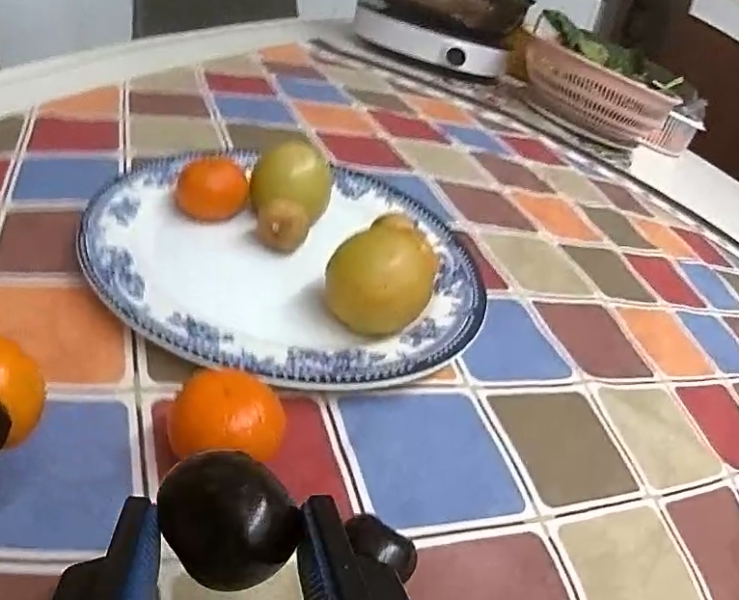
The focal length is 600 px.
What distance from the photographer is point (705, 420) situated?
0.32 metres

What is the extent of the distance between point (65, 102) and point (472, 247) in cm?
34.7

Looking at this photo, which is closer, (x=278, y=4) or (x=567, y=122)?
(x=567, y=122)

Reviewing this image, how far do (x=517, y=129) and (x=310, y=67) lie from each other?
0.25 meters

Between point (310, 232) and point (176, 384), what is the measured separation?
0.468ft

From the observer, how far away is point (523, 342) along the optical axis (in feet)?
1.06

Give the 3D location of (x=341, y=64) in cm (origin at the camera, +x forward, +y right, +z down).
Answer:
(71.1, -2.4, -29.7)

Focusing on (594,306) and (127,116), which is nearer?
(594,306)

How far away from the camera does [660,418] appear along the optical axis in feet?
1.01

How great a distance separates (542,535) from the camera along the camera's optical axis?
22.0 cm

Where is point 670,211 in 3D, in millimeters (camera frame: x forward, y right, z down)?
(636, 361, -108)

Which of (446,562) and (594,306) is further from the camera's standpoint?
(594,306)

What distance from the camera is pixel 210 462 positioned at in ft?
0.38

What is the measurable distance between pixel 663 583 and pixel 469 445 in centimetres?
11.1

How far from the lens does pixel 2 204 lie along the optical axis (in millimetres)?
296

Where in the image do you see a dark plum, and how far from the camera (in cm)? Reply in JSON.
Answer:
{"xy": [227, 531], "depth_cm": 10.2}

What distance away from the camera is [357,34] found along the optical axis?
829mm

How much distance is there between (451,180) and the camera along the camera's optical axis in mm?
479
